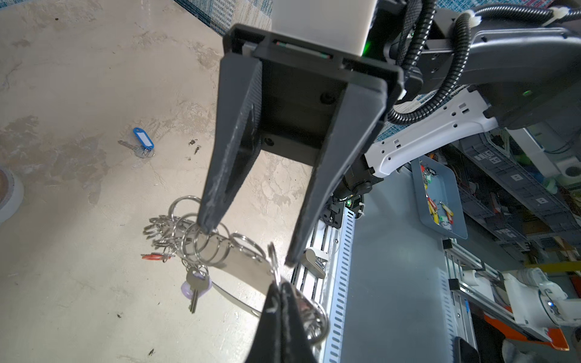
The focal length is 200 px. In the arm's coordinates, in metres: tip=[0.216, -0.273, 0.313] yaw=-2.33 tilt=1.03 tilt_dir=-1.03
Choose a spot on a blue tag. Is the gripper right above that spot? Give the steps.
Blue tag: pixel (142, 143)
Spot straight below the gripper: (201, 296)
Error right in the image ≈ -0.147 m
Error up in the image ≈ 0.237 m
Image right, in the arm's axes = (cos(yaw), sin(yaw)) = (cos(-2.33), sin(-2.33)) = (-0.688, -0.725)
Image up, in the arm's axes = (-sin(yaw), cos(yaw)) = (0.725, -0.688)
Move = error right × image right + error up × image up = -0.147 × (-0.688, -0.725) + 0.237 × (0.725, -0.688) = (0.273, -0.056) m
New position = tip + move = (0.216, -0.273) + (0.273, -0.056) = (0.489, -0.329) m
Length of the move = √(0.273² + (-0.056)²) = 0.279 m
Lined up (within 0.02 m)? 0.279 ≥ 0.02, so no
